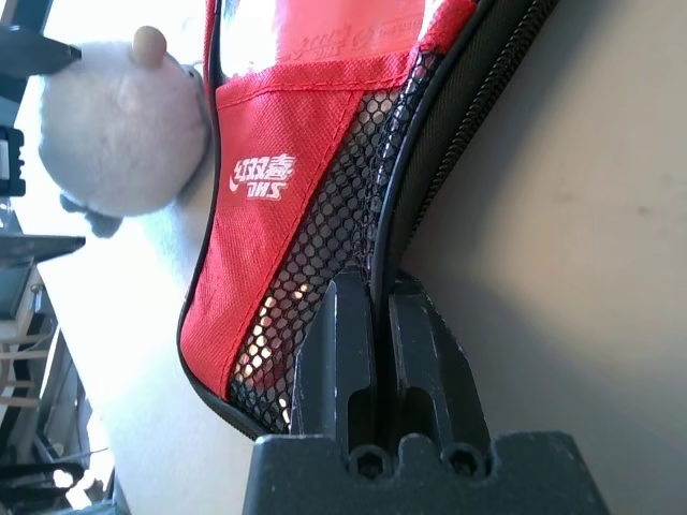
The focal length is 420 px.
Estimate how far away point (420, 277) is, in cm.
12.4
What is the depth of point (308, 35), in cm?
15.5
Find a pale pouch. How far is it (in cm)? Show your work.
Position in the image: (118, 118)
Edge pixels: (55, 182), (188, 71)
Apparent size = √((188 - 55)² + (182 - 71)²) = 173 px
True size ≈ 8.5 cm
Depth = focal length × true size / apparent size = 420 × 8.5 / 173 = 20.6 cm
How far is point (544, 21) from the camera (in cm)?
10.7
